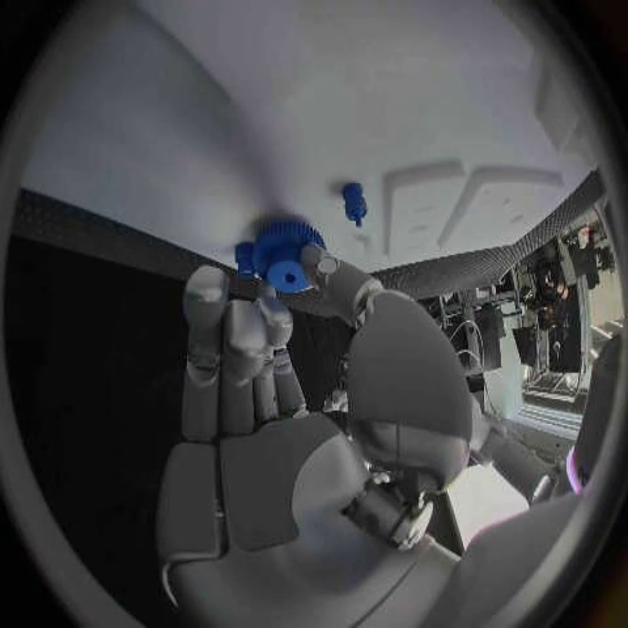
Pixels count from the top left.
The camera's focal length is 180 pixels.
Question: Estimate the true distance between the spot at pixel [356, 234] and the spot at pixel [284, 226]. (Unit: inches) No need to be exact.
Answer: 3 inches.

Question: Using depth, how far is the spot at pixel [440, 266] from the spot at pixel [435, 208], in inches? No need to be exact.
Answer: 7 inches.

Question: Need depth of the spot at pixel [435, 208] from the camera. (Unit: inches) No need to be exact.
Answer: 4 inches.

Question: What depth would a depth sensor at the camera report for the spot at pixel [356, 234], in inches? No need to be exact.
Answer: 6 inches.

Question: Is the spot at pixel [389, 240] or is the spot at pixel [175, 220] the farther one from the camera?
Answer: The spot at pixel [389, 240].

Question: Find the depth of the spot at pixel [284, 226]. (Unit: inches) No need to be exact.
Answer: 5 inches.

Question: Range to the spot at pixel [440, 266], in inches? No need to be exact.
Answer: 10 inches.

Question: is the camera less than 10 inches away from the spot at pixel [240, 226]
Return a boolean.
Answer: True

